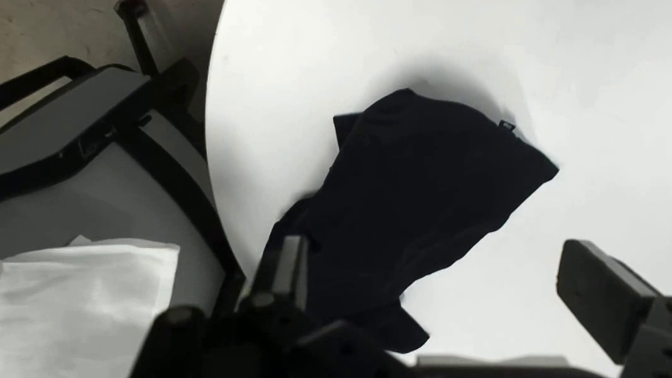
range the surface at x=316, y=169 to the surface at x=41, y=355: 332 millimeters.
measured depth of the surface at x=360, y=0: 475 millimeters.
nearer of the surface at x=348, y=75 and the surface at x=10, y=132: The surface at x=348, y=75.
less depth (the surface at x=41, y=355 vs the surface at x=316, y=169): The surface at x=41, y=355.
